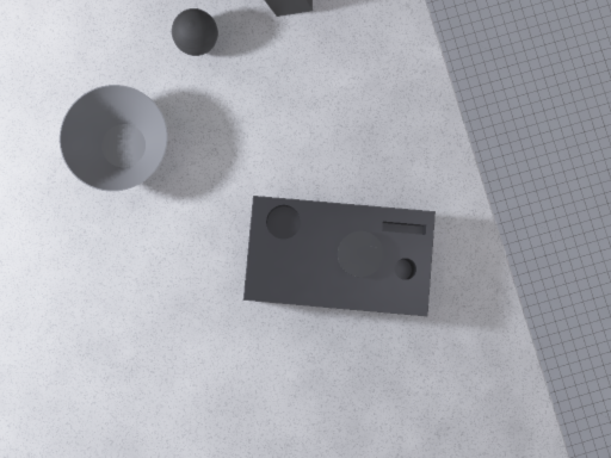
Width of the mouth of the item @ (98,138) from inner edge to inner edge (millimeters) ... 94
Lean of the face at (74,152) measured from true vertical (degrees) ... 36
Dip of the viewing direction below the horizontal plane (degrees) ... 85
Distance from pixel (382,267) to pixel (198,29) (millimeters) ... 269
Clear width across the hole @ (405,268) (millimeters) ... 19
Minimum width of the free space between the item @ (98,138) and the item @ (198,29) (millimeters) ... 55
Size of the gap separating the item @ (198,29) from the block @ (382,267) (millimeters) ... 142
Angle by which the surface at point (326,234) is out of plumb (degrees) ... 90
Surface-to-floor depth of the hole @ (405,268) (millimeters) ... 28
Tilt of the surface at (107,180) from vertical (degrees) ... 37
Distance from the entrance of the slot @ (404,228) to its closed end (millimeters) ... 16
